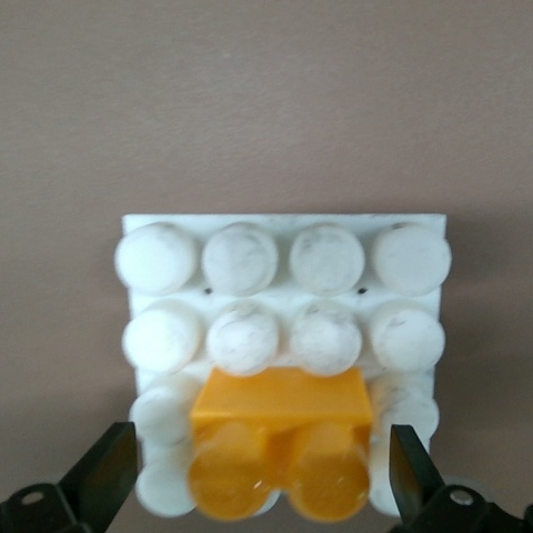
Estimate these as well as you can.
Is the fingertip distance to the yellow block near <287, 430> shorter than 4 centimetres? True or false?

true

